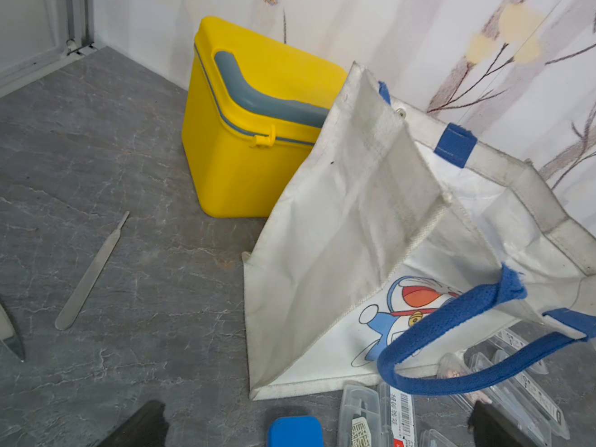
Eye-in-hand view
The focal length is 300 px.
If the gripper must move toward the thin metal handle, should it shift right or left in this view?
left
To drag the thin metal handle away from the centre of the photo, which way should it be pulled, right or left?
left
